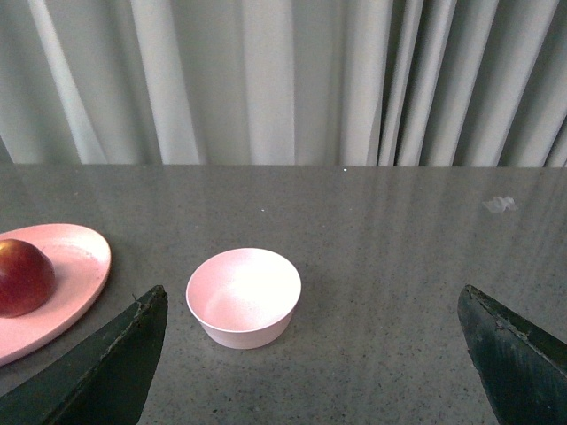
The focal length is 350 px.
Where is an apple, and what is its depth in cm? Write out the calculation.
Location: (27, 269)
Edge pixels: (27, 243), (27, 312)
Size in pixels = 312 - 243 = 69 px
Actual size ≈ 7.6 cm
Distance = focal length · actual size / size in pixels = 350 · 7.6 / 69 = 38.6 cm
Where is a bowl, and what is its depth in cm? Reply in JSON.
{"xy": [243, 292], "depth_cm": 42.2}
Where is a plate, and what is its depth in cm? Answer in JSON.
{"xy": [77, 251], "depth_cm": 48.0}
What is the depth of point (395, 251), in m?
0.492
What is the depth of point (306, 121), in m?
0.672
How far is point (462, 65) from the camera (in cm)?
58.6
